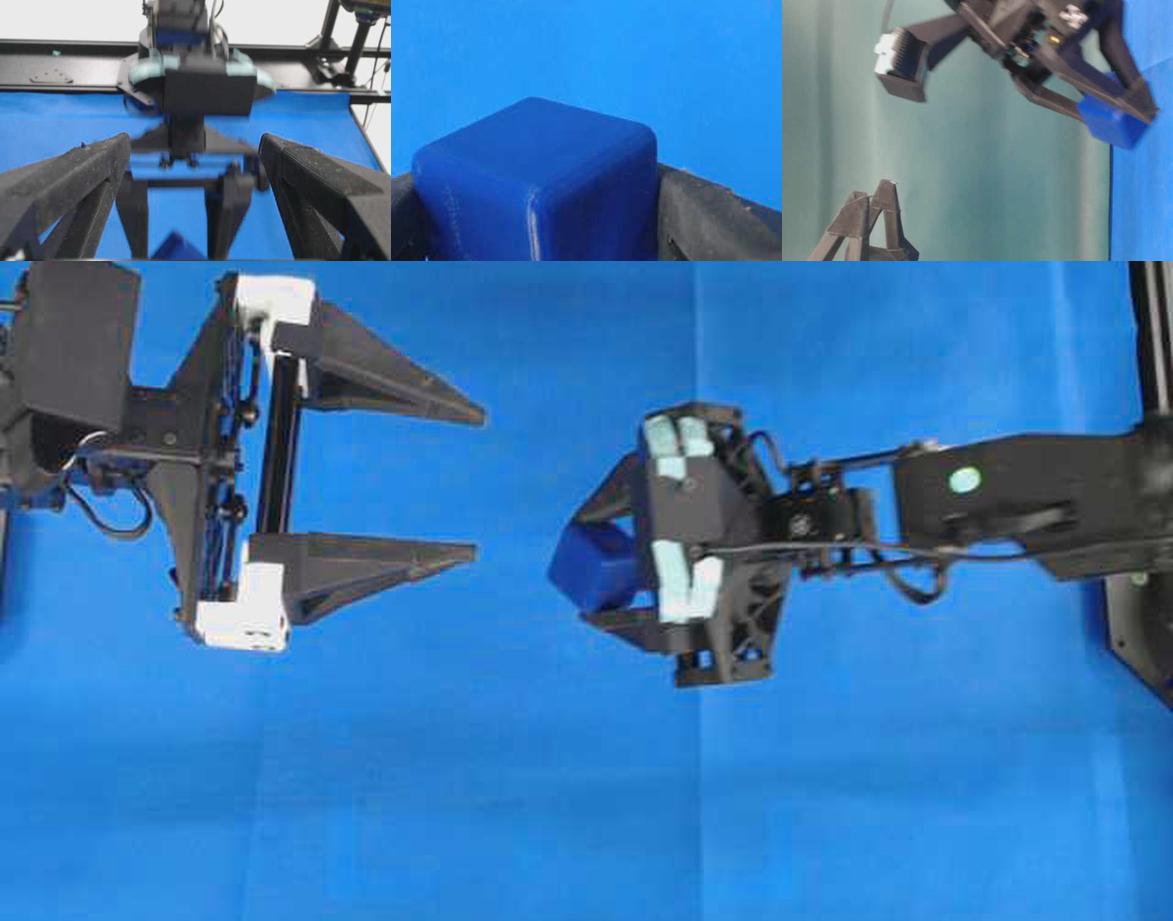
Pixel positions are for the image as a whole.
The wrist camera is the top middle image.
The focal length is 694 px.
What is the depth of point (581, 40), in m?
0.28
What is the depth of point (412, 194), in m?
0.13
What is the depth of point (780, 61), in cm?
29.1
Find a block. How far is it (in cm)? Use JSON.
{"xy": [541, 222], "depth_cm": 11.5}
